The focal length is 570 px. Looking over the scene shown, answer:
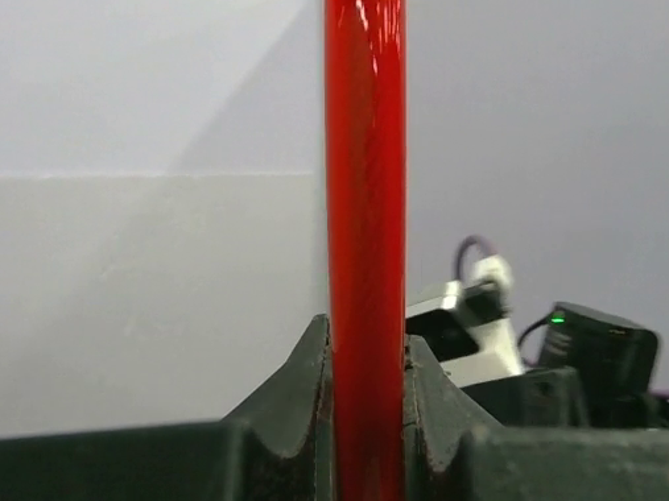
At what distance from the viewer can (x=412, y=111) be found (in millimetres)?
975

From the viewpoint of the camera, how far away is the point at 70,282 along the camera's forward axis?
71.2cm

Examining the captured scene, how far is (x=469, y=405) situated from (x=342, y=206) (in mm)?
39

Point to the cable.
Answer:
[366,220]

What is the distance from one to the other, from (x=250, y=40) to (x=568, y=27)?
478 mm

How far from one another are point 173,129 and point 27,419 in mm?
406

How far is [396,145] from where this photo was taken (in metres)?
0.089

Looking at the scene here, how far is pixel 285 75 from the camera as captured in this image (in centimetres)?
97.9

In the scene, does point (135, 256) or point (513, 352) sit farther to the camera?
point (135, 256)

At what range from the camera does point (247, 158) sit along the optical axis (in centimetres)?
92.1

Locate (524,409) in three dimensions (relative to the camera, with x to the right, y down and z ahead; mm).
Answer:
(93, 78, 269)

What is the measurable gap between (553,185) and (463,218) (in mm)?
159

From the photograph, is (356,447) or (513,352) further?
(513,352)

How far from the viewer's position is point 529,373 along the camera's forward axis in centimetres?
27.6

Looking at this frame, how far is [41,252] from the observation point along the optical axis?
0.683m

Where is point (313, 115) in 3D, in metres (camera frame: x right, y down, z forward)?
(-0.035, -0.242, 1.041)

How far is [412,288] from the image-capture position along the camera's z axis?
102.0cm

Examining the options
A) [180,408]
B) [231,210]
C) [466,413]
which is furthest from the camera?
[231,210]
